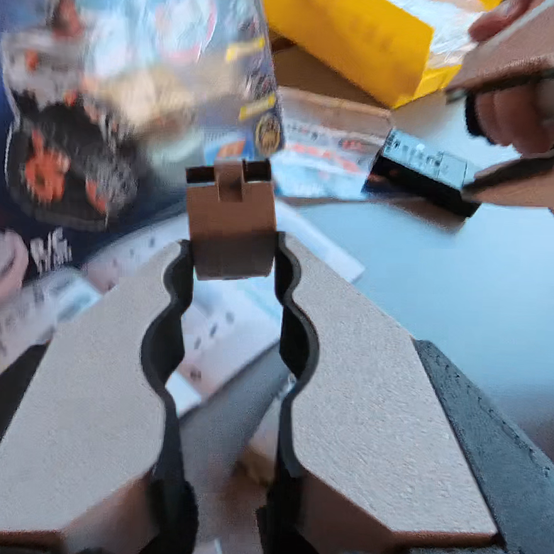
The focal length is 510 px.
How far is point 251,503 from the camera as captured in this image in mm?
270

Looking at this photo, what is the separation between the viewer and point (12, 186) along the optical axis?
26.1 centimetres

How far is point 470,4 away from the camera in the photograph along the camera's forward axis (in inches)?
26.24

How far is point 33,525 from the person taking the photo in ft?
0.201

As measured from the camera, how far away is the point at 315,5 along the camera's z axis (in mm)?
612

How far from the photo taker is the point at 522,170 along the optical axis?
0.151m

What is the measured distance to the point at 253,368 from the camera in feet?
1.065

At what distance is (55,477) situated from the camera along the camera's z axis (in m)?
0.067

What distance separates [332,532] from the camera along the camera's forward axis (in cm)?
6.9
